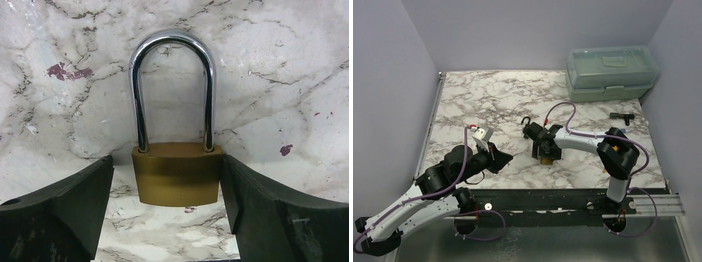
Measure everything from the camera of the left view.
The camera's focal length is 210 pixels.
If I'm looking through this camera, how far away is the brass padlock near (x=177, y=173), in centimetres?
14 cm.
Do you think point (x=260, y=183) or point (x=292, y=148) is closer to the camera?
Point (x=260, y=183).
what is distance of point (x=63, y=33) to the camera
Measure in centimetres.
11 cm.
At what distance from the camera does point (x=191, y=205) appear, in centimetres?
15 cm.
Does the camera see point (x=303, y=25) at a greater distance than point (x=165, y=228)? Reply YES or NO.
NO.
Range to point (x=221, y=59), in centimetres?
11 cm.
